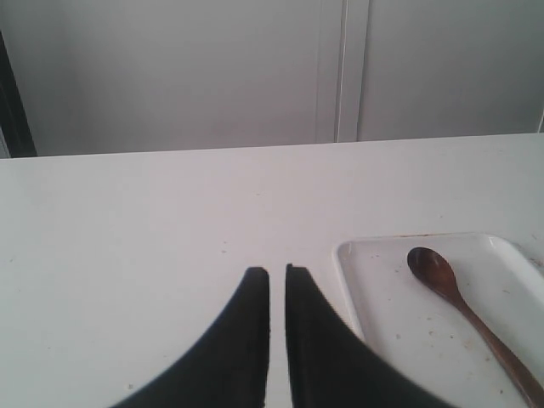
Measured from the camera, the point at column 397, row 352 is 32.0 centimetres away.
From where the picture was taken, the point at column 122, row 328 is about 34.9 centimetres away.
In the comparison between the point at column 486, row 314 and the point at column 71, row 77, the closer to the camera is the point at column 486, row 314.
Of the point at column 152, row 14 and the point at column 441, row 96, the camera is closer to the point at column 152, row 14.
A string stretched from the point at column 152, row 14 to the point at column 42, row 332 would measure 65.8 centimetres.
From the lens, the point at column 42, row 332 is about 34.8 centimetres away.
